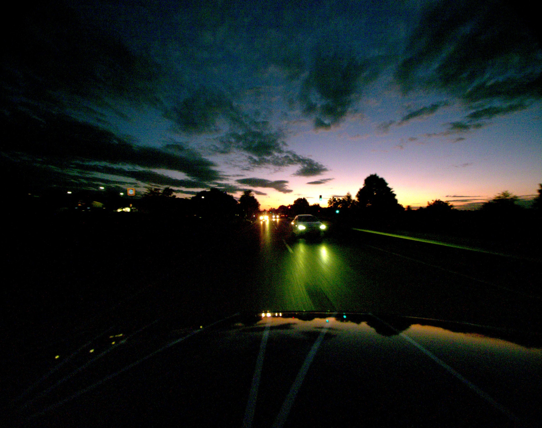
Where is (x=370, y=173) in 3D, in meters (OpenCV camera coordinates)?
(24.82, -10.68, 48.10)

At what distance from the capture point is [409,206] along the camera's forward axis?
82.0 ft

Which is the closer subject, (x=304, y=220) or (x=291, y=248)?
(x=291, y=248)

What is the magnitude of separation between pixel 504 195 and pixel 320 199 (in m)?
63.0

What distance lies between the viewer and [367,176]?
48.1 meters

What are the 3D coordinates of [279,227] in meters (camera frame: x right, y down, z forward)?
(0.89, 1.34, 22.61)

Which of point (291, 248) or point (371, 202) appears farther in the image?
point (371, 202)

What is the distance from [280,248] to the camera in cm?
922

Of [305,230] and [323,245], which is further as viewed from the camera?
[305,230]

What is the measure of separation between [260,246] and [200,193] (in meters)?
76.2

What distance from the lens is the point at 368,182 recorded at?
47.3 m

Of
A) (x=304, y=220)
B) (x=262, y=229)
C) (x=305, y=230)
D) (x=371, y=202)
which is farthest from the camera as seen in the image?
(x=371, y=202)

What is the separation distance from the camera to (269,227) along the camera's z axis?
23.1 meters

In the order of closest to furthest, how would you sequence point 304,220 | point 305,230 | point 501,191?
point 305,230 < point 304,220 < point 501,191

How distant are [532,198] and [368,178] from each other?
171 ft

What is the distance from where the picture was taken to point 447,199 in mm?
78899

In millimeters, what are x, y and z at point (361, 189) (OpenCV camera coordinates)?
(22192, -6648, 47329)

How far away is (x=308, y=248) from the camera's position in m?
8.91

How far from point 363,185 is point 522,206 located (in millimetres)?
53194

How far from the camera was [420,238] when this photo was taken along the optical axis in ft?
20.5

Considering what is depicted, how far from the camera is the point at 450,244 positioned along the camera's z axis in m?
5.22

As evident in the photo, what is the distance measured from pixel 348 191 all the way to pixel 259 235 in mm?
47155

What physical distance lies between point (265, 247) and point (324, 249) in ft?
9.31
